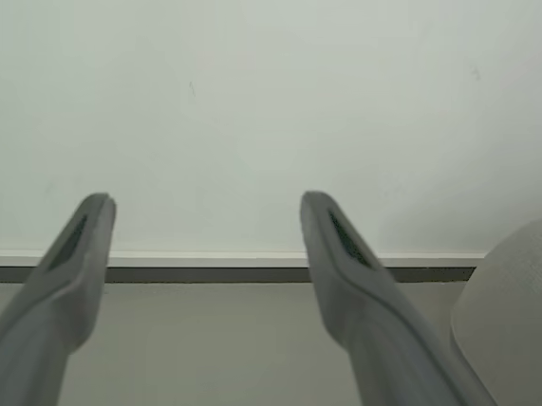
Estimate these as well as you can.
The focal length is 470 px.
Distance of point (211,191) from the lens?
Roughly 746 mm from the viewpoint.

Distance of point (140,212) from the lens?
Roughly 735 mm from the viewpoint.

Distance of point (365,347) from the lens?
Roughly 79 mm from the viewpoint.

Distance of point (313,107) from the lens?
Roughly 707 mm from the viewpoint.

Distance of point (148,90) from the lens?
Roughly 622 mm from the viewpoint.

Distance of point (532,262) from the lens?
Roughly 624 mm from the viewpoint.

